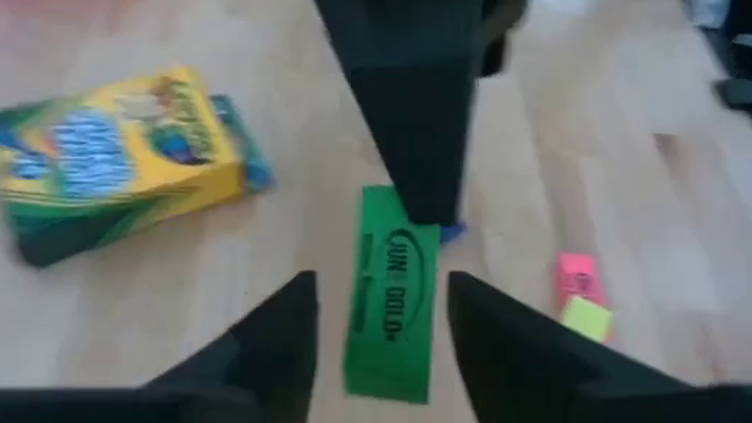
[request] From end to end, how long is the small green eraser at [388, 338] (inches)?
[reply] approx. 1.6 inches
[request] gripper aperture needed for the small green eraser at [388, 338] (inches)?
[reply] approx. 0.7 inches
